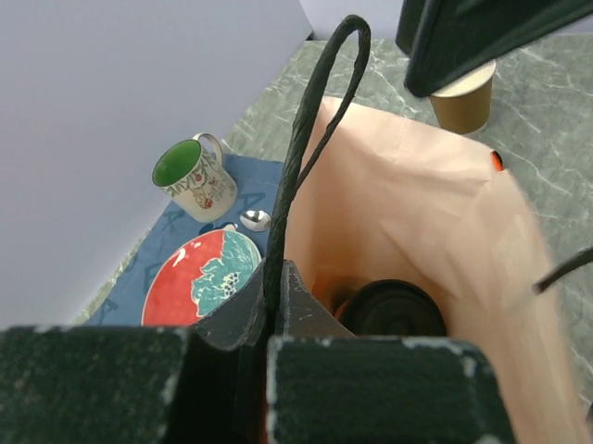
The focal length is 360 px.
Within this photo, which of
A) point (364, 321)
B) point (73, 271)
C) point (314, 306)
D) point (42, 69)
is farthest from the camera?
point (73, 271)

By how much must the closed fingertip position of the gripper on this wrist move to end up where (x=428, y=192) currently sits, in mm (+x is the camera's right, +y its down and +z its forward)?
(96, -39, 95)

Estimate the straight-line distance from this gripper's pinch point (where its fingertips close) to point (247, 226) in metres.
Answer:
0.443

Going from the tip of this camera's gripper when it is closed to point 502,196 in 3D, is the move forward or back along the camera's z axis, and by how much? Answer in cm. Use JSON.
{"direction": "forward", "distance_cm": 6.7}

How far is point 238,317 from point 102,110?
2.132 ft

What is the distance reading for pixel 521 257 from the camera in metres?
0.210

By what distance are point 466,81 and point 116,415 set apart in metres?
0.512

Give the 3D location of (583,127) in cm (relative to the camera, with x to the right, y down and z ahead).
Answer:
(35.3, -11.9, 44.0)

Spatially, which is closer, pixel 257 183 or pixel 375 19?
pixel 257 183

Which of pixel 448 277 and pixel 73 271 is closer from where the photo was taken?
pixel 448 277

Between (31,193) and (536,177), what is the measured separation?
729mm

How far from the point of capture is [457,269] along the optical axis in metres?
0.258

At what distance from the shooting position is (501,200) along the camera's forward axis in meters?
0.218

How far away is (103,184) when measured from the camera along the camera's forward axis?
65.1cm

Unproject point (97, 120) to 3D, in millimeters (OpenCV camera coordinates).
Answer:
(-336, -177, 612)

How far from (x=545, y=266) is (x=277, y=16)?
2.591 feet

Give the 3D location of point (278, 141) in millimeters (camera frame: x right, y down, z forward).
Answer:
(-32, -157, 693)

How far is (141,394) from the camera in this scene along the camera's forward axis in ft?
0.099

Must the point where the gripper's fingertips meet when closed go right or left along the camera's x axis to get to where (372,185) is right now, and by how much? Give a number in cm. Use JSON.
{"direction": "right", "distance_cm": 6.0}

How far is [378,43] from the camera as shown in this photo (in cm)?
72.6

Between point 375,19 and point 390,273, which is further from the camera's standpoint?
point 375,19

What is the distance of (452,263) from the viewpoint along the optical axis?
0.856ft

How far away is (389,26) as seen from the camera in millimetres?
744

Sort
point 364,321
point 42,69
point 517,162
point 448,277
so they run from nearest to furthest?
point 448,277 → point 364,321 → point 517,162 → point 42,69

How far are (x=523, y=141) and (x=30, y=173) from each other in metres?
0.722

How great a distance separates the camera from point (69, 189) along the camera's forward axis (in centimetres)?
61.5

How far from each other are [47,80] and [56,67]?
0.077 feet
